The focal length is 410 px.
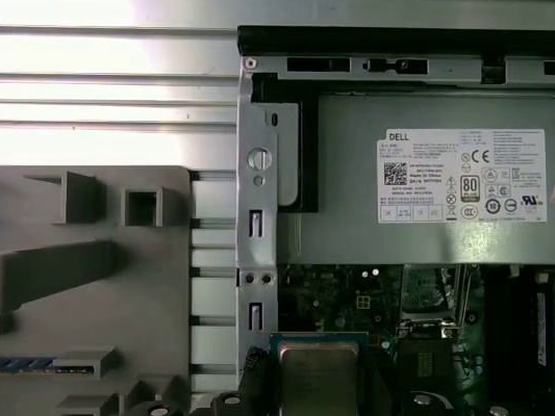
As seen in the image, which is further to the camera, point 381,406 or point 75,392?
point 75,392

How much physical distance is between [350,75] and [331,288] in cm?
19.2

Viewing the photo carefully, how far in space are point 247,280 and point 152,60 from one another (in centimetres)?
25.4

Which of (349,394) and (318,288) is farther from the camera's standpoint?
(318,288)

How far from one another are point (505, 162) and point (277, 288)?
11.7cm

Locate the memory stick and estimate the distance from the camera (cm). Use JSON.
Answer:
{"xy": [25, 365], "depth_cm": 32.1}

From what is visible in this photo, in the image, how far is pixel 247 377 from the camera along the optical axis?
0.13m

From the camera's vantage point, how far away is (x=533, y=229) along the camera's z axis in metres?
0.18

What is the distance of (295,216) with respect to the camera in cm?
18.3

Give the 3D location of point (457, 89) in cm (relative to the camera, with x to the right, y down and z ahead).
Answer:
(8.2, -5.4, 18.2)

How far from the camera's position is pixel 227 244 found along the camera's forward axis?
13.49 inches

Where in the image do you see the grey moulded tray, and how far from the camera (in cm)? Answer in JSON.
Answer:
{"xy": [78, 285], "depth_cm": 28.7}

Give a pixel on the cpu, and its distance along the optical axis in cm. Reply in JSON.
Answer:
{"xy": [319, 373], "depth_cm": 14.7}

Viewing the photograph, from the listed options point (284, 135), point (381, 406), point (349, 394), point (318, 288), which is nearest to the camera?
point (381, 406)

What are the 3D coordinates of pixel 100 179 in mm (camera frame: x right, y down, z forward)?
(-144, -23, 342)

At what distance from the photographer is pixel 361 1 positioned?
0.35 metres

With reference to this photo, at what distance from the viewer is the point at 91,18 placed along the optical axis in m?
0.35

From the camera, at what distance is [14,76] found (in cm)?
35.3

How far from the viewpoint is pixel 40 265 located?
0.775 feet

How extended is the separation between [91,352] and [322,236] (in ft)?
0.81
